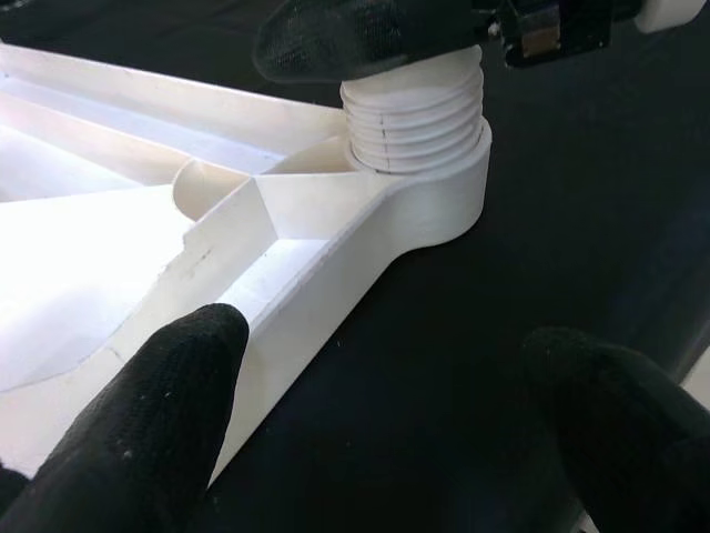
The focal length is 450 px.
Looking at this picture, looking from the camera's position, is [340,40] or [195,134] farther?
[195,134]

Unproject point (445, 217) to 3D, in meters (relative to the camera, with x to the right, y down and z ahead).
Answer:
(0.036, -0.020, 0.185)

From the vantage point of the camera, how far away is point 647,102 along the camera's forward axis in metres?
0.249

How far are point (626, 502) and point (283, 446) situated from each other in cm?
10.3

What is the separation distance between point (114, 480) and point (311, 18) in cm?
12.5

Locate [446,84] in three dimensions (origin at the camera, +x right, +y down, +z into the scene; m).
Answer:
(0.029, -0.059, 0.147)

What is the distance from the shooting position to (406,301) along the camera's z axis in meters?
0.179

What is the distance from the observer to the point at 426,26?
127 mm

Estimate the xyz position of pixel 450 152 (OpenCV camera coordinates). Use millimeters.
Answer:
(35, -42, 166)

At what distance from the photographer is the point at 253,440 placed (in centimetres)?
14.8

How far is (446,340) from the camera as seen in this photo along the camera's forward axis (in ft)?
0.544

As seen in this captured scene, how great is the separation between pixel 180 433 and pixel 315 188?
0.128 meters

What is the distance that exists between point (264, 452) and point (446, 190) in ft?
0.374

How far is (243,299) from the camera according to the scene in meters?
0.178

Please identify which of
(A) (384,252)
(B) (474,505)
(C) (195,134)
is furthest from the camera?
(C) (195,134)

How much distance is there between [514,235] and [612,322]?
53mm

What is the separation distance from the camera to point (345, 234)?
162 millimetres

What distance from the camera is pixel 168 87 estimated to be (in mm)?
261

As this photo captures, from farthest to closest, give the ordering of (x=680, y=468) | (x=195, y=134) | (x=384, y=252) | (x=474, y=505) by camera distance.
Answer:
1. (x=195, y=134)
2. (x=384, y=252)
3. (x=474, y=505)
4. (x=680, y=468)

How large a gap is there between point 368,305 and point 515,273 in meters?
0.061

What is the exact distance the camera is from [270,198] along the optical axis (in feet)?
0.625

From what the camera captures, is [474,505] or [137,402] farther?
[474,505]

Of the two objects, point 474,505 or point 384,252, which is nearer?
point 474,505
